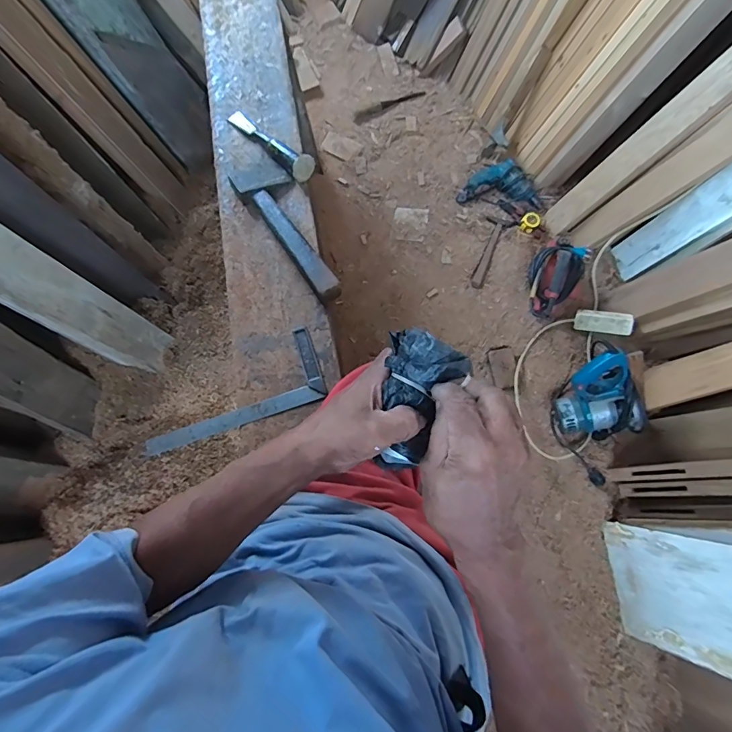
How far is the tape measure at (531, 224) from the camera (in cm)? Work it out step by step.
Edges: (519, 223), (541, 223)
Physical size ≈ 7.6 cm
Size in pixels = 541 − 519 = 22 px
Focal length ≈ 440 px
Distance = focal length × physical size / size in pixels = 440 × 7.6 / 22 = 152.0 cm
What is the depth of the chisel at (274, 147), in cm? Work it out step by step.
Edges: (235, 111), (311, 177)
Physical size ≈ 20.1 cm
Size in pixels = √((311 − 235)² + (177 − 111)²) = 101 px
Distance = focal length × physical size / size in pixels = 440 × 20.1 / 101 = 87.6 cm
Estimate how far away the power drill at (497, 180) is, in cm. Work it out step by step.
Edges: (455, 197), (542, 205)
Physical size ≈ 30.2 cm
Size in pixels = √((542 − 455)² + (205 − 197)²) = 87 px
Distance = focal length × physical size / size in pixels = 440 × 30.2 / 87 = 152.7 cm
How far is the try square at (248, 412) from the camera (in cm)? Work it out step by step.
Edges: (145, 442), (324, 381)
Physical size ≈ 31.4 cm
Size in pixels = √((324 − 145)² + (442 − 381)²) = 189 px
Distance = focal length × physical size / size in pixels = 440 × 31.4 / 189 = 73.1 cm
